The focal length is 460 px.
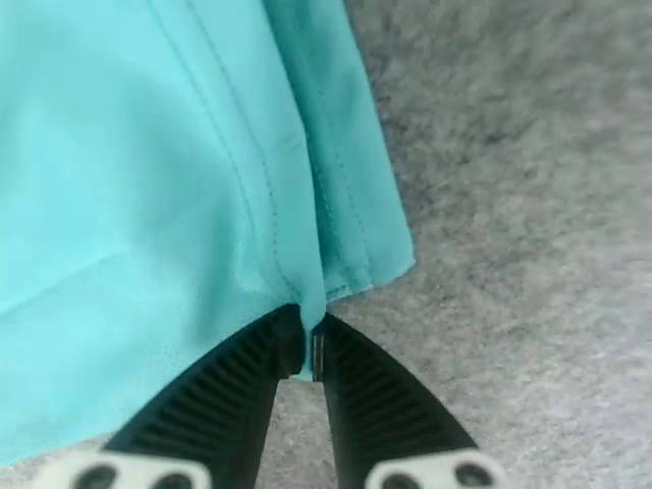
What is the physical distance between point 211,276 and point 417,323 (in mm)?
64

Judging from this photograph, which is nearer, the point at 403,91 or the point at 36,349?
the point at 403,91

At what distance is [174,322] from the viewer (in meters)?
0.14

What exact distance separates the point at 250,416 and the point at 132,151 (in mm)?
70

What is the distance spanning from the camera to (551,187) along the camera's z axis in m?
0.12

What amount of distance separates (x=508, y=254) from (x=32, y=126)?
0.419 ft

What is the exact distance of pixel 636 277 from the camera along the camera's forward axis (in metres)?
0.13

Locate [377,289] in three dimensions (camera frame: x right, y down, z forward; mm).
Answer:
(13, 13, 138)

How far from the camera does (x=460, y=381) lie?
15.6 centimetres

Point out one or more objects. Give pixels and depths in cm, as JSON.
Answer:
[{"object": "teal shirt", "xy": [153, 203], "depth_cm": 12.2}]

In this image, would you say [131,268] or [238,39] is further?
[131,268]

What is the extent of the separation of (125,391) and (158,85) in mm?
100

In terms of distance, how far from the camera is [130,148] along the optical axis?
114 millimetres

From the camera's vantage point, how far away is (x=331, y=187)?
0.383 ft

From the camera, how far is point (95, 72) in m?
0.11

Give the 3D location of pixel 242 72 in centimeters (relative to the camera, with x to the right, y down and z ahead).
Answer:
(-2.1, -3.8, 10.3)

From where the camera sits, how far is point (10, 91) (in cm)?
10.7
